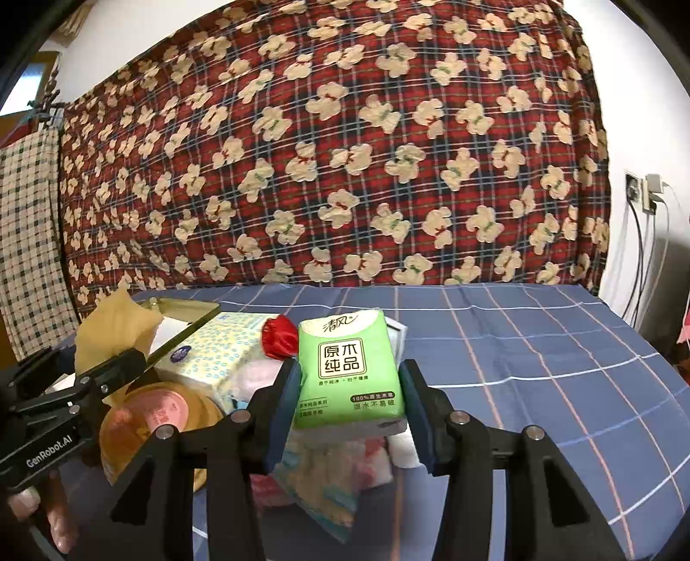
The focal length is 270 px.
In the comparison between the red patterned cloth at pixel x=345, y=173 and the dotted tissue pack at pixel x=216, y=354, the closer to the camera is the dotted tissue pack.
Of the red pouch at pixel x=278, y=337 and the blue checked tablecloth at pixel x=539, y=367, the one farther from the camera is the blue checked tablecloth.
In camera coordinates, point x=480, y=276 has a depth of forty-nine centimetres.
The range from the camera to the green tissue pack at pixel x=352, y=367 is twelve centimetres.
